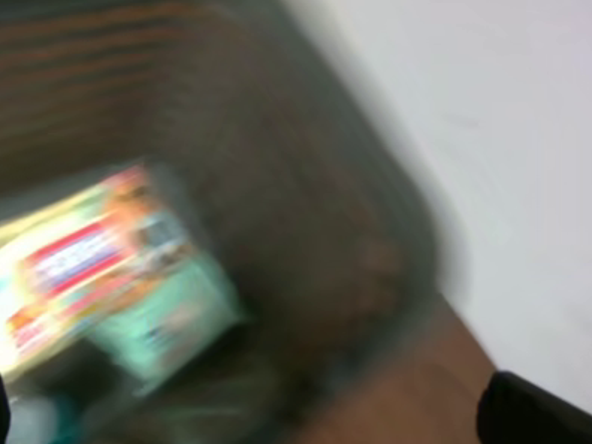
- range to pixel (84, 103): 0.36 m
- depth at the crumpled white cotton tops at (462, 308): Crumpled white cotton tops not found
- colourful box position in the image: (74, 281)
